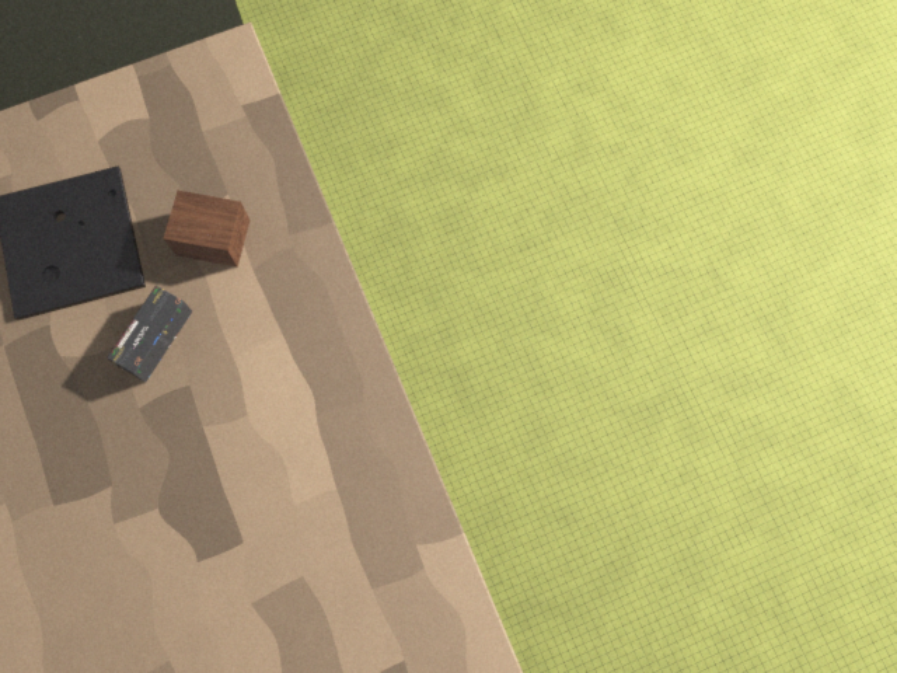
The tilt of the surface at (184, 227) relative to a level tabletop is 0°.
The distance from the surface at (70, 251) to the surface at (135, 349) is 141 mm.
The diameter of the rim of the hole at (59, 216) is 13 mm.
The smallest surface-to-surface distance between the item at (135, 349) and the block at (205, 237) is 44 mm.
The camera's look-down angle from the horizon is 75°.
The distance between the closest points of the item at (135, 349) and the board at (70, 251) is 24 mm.
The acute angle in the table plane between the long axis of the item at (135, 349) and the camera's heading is 28°.
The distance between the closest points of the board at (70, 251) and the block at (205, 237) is 36 mm.
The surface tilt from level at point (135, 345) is 0°.
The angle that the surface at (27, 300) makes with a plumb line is 90°.
